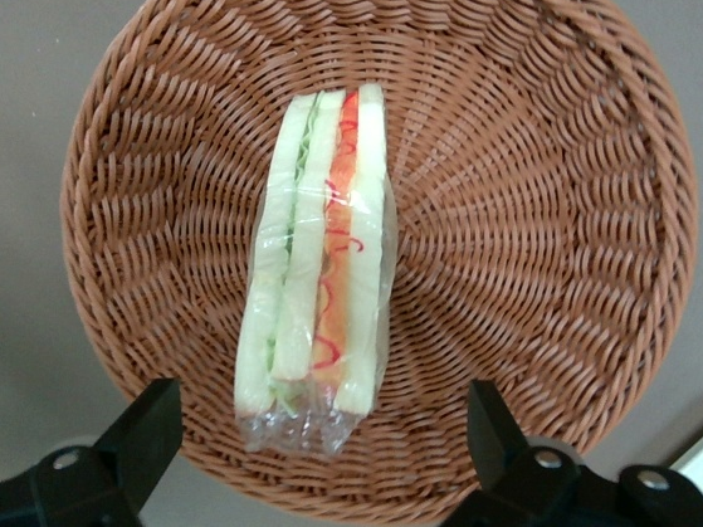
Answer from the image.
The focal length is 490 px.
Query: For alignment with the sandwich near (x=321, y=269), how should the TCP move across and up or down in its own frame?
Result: 4 mm to the left / 35 mm up
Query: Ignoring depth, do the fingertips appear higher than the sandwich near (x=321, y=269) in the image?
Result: no
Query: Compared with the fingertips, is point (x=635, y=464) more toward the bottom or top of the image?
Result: bottom
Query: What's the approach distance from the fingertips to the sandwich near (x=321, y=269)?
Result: 24 mm
